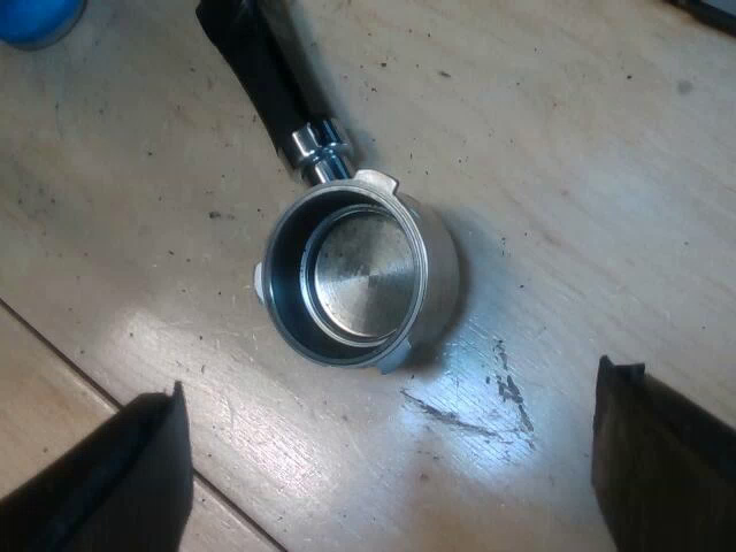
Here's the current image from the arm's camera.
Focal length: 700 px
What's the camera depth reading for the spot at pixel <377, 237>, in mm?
231

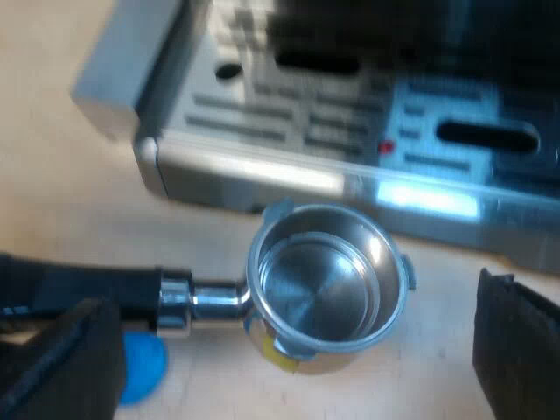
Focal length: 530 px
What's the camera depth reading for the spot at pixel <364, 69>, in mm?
341

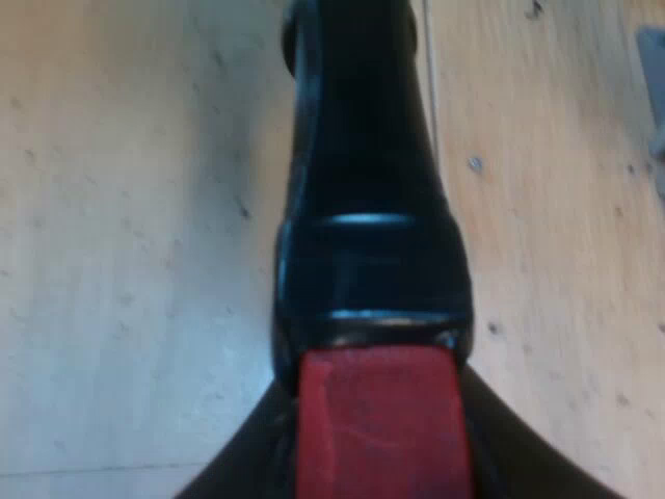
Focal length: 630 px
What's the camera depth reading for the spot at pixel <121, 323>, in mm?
239

